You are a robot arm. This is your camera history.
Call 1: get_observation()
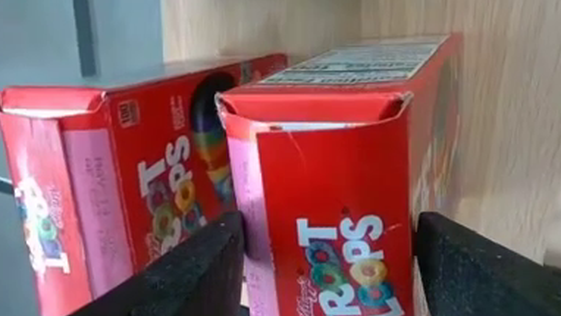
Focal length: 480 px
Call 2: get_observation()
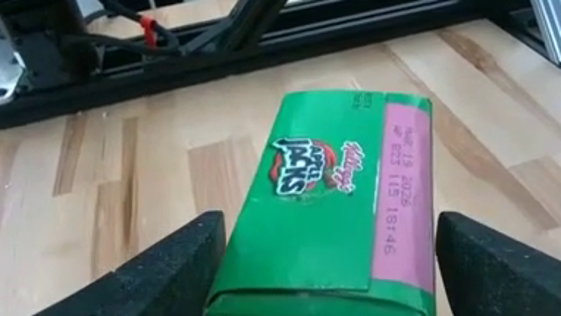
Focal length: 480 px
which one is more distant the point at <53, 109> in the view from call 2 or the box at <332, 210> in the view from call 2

the point at <53, 109> in the view from call 2

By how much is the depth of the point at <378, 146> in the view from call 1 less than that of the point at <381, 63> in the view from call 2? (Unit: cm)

28.5 cm

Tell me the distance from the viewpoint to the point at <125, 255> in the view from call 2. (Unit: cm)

25.6 cm

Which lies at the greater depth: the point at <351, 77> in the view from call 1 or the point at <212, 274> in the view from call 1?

the point at <351, 77> in the view from call 1

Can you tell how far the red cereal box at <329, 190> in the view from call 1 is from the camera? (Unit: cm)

9.6 cm

